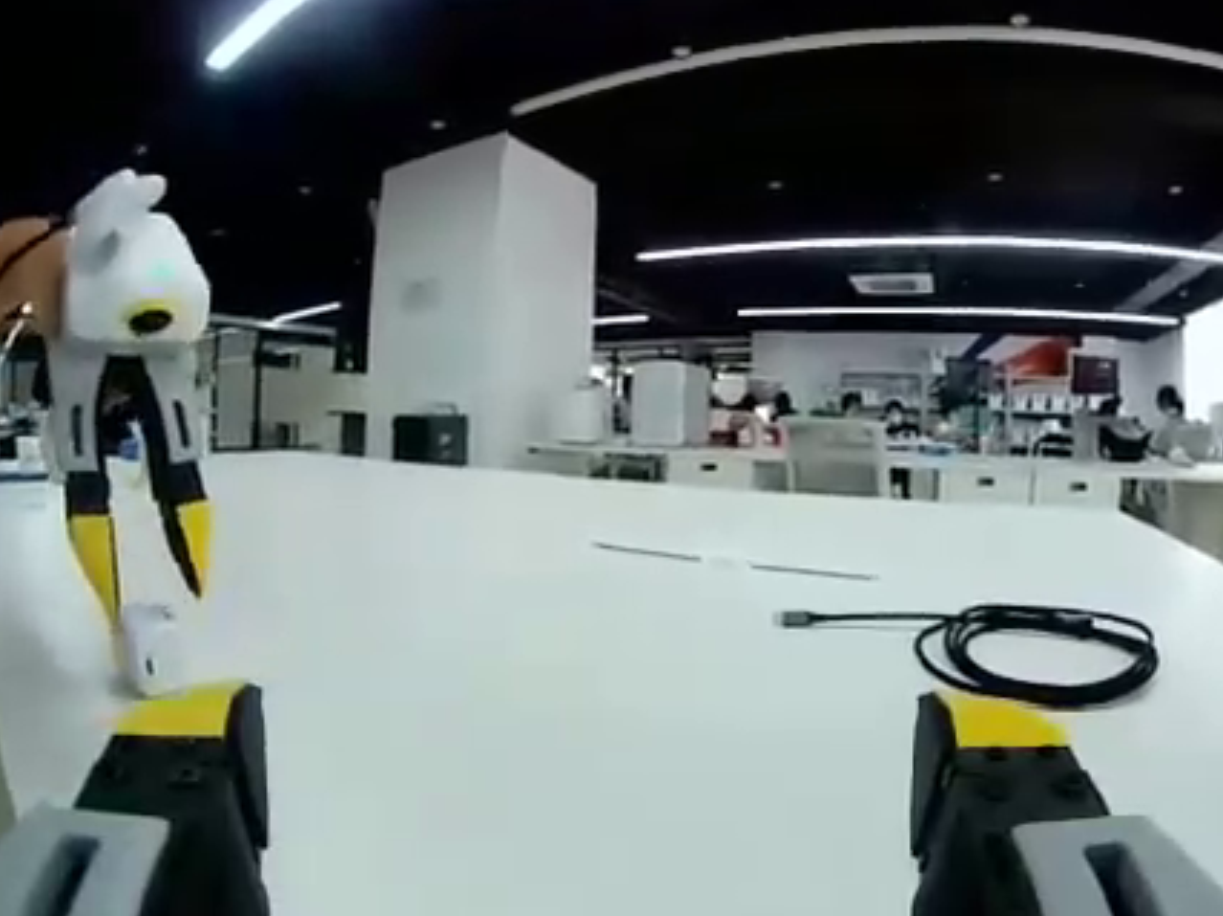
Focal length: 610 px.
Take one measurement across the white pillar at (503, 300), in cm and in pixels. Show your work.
Actual span: about 149.6 cm
Endpoints: (371, 296), (592, 304)
Span in the image = sqrt((592 - 371)^2 + (304 - 296)^2) = 221 px
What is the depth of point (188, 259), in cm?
23.5
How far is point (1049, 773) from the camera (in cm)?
6.5
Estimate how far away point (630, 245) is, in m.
5.258
